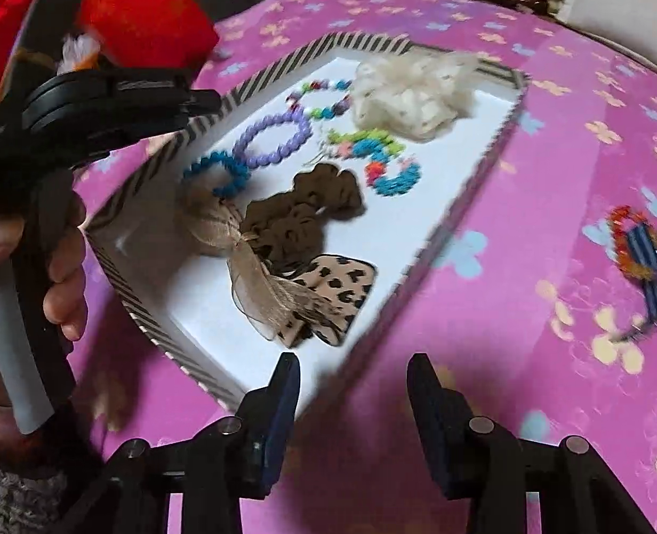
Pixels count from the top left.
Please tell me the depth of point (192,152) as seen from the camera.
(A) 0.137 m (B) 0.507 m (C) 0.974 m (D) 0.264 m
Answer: D
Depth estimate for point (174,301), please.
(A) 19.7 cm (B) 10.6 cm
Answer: A
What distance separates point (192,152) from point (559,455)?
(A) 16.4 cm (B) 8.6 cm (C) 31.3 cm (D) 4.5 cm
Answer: C
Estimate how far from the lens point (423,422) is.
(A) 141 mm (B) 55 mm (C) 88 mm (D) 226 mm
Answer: C
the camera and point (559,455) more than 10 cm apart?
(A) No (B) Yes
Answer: A
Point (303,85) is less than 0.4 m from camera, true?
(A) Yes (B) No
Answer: A
